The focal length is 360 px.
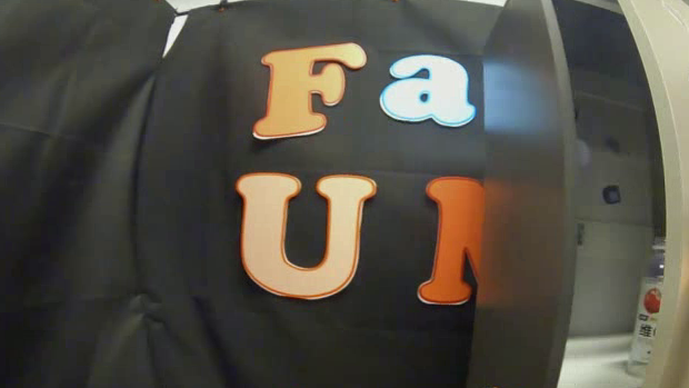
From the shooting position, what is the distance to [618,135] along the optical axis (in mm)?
560

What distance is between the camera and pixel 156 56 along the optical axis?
2.895ft

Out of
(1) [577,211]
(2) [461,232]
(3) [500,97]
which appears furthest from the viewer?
(2) [461,232]

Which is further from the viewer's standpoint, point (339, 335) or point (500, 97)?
point (339, 335)

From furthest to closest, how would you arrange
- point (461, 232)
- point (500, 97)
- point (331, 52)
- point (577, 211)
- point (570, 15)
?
point (331, 52)
point (461, 232)
point (500, 97)
point (570, 15)
point (577, 211)

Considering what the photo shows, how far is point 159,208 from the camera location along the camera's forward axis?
0.804m

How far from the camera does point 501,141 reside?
0.545 m

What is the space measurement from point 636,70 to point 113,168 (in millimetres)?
1188

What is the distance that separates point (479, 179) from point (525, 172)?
328 mm

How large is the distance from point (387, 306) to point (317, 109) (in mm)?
551

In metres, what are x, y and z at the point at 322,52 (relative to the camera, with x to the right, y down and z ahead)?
(-0.069, -0.436, 0.899)

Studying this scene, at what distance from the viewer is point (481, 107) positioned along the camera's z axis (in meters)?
0.819

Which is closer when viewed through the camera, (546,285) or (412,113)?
(546,285)

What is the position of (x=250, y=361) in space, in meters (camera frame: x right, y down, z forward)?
(-0.239, 0.443, 0.742)

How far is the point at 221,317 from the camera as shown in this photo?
0.779m

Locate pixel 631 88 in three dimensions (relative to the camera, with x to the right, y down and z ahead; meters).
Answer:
(0.617, -0.299, 0.569)

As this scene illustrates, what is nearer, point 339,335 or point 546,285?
point 546,285

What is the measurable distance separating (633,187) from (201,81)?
1.095 meters

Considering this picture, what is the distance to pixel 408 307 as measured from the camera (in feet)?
2.327

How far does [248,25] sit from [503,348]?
1128 mm

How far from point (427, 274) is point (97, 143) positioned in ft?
2.721

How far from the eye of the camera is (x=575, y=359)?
0.373 meters

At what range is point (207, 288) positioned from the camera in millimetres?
802
